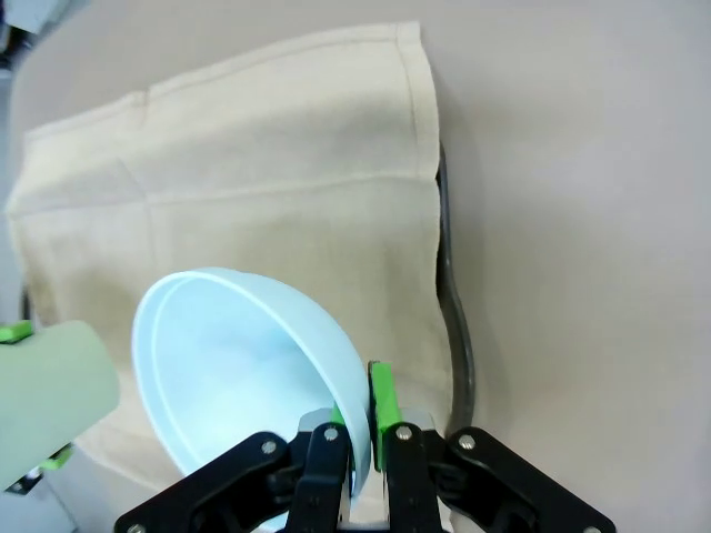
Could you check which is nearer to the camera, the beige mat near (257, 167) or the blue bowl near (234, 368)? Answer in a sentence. Looking at the beige mat near (257, 167) and the blue bowl near (234, 368), what sits nearer the lens is the blue bowl.
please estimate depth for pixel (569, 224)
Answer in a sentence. In this image, the depth of pixel (569, 224) is roughly 18.6 centimetres.
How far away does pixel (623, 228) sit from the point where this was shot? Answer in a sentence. Relative to the camera, pixel (623, 228) sits at a depth of 17.7 centimetres.
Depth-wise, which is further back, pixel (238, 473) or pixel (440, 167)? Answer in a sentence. Between pixel (238, 473) and pixel (440, 167), the more distant from the lens is pixel (440, 167).
